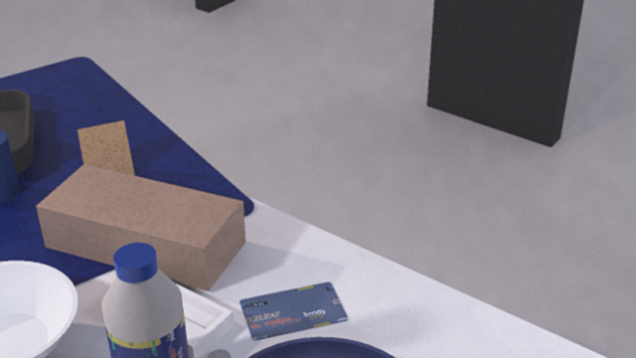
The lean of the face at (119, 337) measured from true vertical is 0°.
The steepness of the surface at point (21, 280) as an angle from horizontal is 54°.
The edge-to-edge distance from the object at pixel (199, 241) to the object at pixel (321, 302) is 1.2 inches.
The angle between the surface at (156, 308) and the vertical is 30°.
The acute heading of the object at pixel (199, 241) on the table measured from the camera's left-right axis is 22°.
